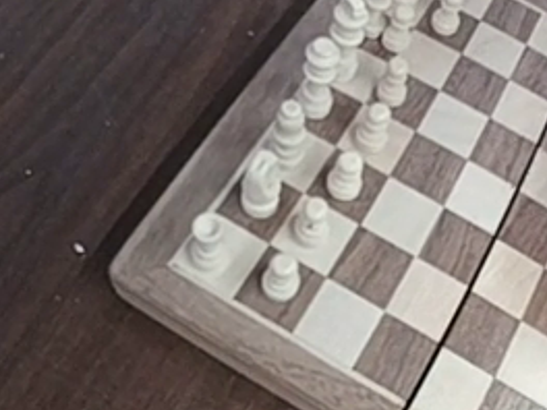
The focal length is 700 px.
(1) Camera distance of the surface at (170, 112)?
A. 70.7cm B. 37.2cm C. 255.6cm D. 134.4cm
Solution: B.
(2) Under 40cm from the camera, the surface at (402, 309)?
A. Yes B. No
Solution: A.
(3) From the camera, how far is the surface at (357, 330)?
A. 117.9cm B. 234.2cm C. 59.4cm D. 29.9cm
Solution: D.
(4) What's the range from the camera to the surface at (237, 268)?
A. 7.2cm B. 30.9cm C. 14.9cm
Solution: B.
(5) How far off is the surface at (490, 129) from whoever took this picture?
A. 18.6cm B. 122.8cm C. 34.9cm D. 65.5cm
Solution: C.
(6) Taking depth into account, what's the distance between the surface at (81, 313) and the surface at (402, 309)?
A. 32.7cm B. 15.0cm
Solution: B.
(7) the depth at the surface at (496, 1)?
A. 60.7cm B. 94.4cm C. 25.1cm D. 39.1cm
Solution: D.
